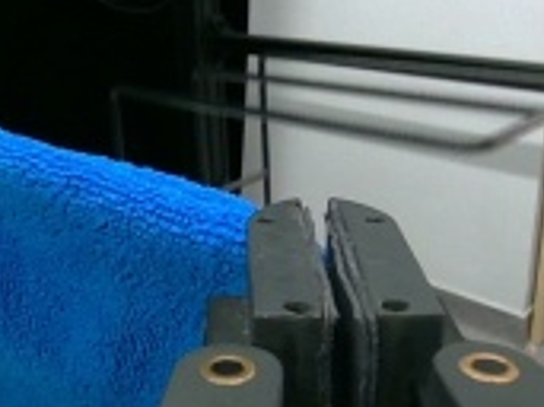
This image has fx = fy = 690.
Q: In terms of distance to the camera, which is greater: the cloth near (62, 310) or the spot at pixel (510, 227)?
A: The spot at pixel (510, 227).
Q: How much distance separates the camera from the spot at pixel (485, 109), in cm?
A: 148.4 cm.
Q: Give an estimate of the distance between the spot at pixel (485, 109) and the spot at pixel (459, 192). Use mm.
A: 204 mm.
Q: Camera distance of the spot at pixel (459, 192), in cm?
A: 158.7 cm.
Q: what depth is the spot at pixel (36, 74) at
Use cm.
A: 147.9 cm.
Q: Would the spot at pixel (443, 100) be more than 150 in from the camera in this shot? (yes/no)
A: No.
